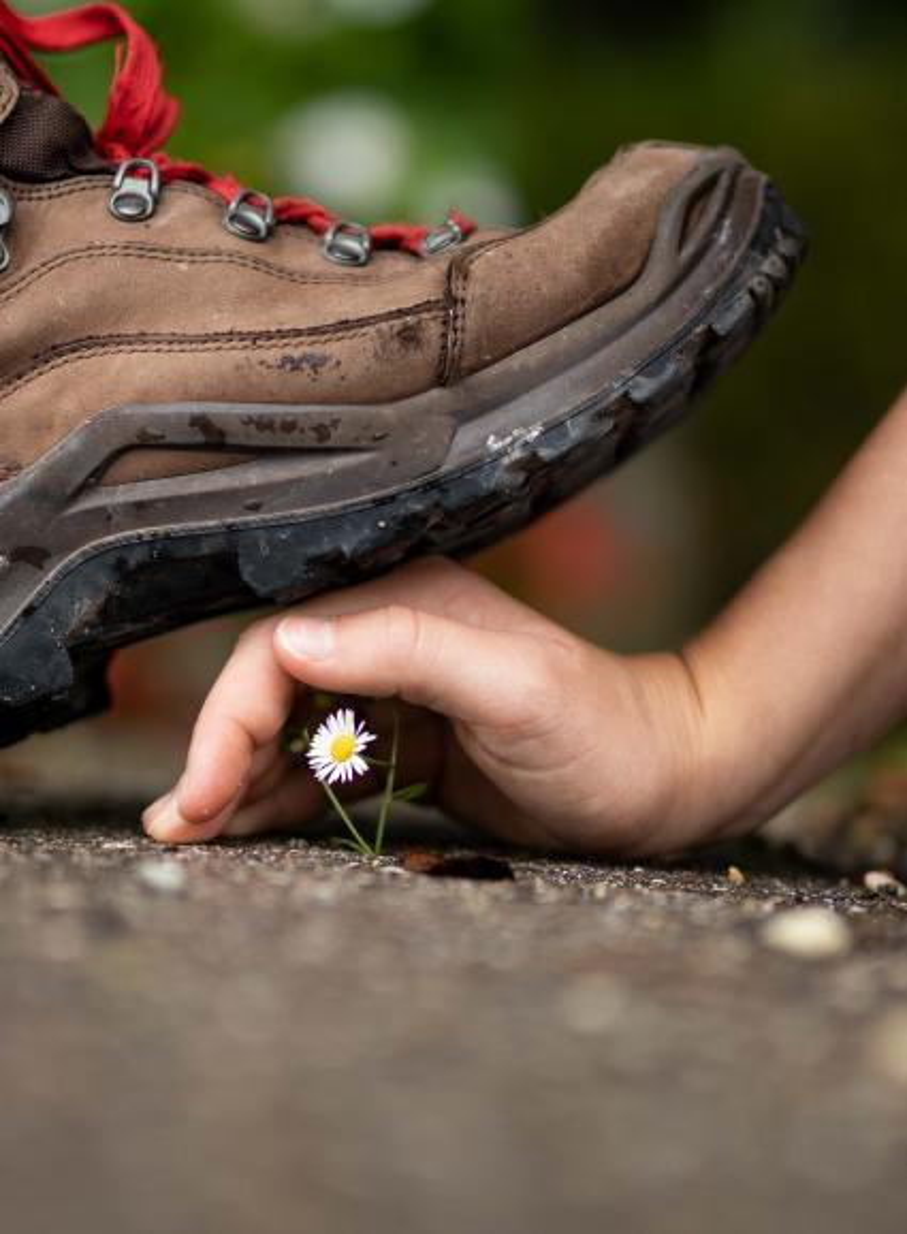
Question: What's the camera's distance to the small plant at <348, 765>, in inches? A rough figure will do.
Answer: 28 inches

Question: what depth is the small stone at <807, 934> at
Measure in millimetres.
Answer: 588 millimetres

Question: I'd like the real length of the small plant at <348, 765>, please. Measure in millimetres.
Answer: 40 millimetres

